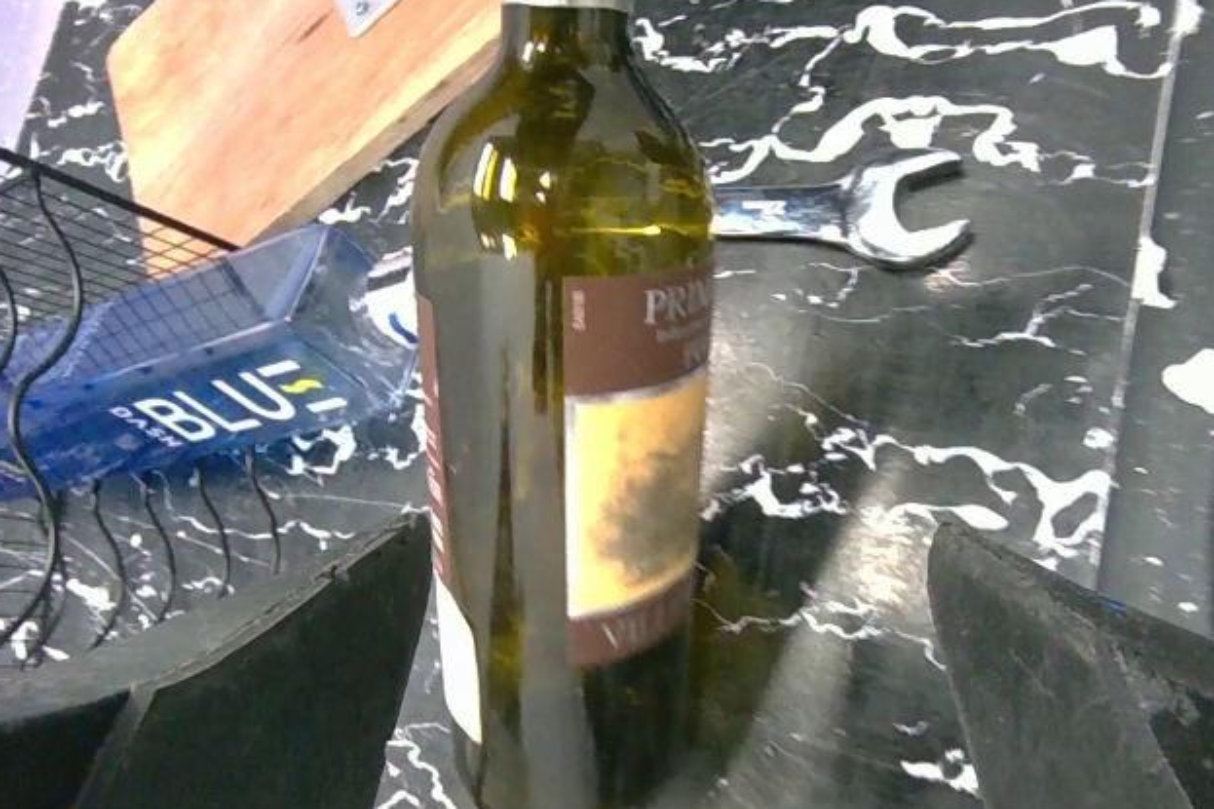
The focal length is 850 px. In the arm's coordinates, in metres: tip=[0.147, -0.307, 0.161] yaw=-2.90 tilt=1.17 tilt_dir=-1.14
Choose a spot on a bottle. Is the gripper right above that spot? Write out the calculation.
Bottle: at (564, 186)
Going straight down, the gripper lands at: (858, 592)
Gap right in the image ≈ -0.020 m
Gap up in the image ≈ 0.069 m
Image right, in the arm's axes = (cos(yaw), sin(yaw)) = (cos(-2.90), sin(-2.90)) = (-0.971, -0.239)
Image up, in the arm's axes = (-sin(yaw), cos(yaw)) = (0.239, -0.971)
Move = gap right × image right + gap up × image up = -0.020 × (-0.971, -0.239) + 0.069 × (0.239, -0.971) = (0.036, -0.062) m
Goal = tip + move = (0.147, -0.307) + (0.036, -0.062) = (0.183, -0.369) m
Length of the move = √(0.036² + (-0.062)²) = 0.072 m
Lined up (within 0.02 m)? 0.072 ≥ 0.02, so no
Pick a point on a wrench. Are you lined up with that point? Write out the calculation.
Wrench: at (840, 213)
Going straight down, the gripper lands at: (858, 592)
Gap right in the image ≈ 0.002 m
Gap up in the image ≈ 0.134 m
Image right, in the arm's axes = (cos(yaw), sin(yaw)) = (cos(-2.90), sin(-2.90)) = (-0.971, -0.239)
Image up, in the arm's axes = (-sin(yaw), cos(yaw)) = (0.239, -0.971)
Move = gap right × image right + gap up × image up = 0.002 × (-0.971, -0.239) + 0.134 × (0.239, -0.971) = (0.030, -0.131) m
Goal = tip + move = (0.147, -0.307) + (0.030, -0.131) = (0.177, -0.438) m
Length of the move = √(0.030² + (-0.131)²) = 0.134 m
Lined up (within 0.02 m)? 0.134 ≥ 0.02, so no
